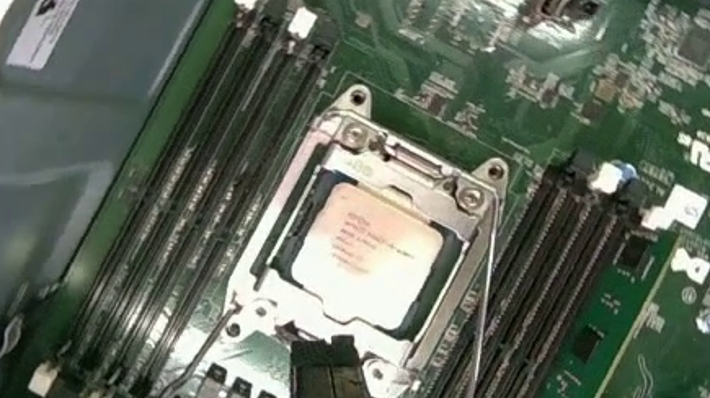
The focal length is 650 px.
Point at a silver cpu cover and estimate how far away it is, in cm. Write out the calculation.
Pixel: (374, 232)
Endpoints: (271, 200), (461, 300)
Apparent size = sqrt((461 - 271)**2 + (300 - 200)**2) = 215 px
True size ~ 7.6 cm
Depth = focal length * true size / apparent size = 650 * 7.6 / 215 = 23.0 cm
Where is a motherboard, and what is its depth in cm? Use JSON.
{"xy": [443, 137], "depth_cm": 23.2}
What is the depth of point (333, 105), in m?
0.230
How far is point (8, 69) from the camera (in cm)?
11.9
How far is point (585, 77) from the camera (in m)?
0.232
